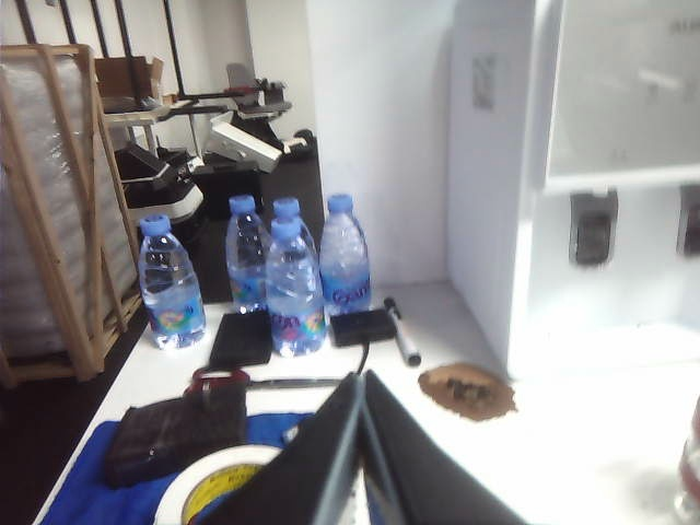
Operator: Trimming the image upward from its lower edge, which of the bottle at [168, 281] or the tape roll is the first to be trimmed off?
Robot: the tape roll
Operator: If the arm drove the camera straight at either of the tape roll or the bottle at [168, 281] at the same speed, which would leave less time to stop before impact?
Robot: the tape roll
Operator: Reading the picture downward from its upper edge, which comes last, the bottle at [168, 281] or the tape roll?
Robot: the tape roll
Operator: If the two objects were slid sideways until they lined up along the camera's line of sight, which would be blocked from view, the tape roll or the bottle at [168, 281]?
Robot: the bottle
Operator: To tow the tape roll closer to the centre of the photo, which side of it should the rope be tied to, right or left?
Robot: right
